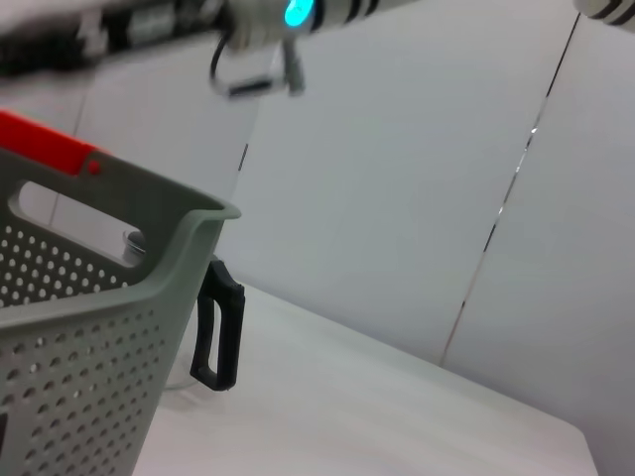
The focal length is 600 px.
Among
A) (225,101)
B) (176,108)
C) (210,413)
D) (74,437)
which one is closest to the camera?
(74,437)

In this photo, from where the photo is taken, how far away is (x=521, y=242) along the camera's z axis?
0.841 m

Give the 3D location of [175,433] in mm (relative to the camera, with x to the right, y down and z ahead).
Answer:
(-104, 148, 467)

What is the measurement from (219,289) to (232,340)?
46mm

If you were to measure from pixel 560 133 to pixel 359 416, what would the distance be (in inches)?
18.89

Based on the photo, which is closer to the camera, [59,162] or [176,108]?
[59,162]

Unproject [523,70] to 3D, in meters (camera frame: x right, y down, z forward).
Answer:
(0.289, -0.233, 0.829)

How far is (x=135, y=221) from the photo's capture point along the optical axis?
38.2 centimetres

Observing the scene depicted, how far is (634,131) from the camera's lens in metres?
0.794

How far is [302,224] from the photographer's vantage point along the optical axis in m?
0.934

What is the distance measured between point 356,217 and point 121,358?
0.651 metres

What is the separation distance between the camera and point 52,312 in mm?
214

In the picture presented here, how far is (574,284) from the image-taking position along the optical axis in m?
0.823

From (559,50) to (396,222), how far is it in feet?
1.037

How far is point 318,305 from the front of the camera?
93.4 centimetres

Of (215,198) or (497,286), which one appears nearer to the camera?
(215,198)

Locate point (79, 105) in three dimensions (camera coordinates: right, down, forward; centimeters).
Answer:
(-21.4, -12.6, 56.5)

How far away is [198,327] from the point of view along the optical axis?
0.523 meters

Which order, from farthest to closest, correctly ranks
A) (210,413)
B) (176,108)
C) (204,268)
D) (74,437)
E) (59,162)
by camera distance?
(176,108) > (210,413) > (59,162) > (204,268) > (74,437)

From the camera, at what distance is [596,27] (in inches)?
31.47

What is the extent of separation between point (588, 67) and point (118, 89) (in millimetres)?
598

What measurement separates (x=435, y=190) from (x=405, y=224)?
6.5cm

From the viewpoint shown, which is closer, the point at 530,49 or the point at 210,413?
the point at 210,413
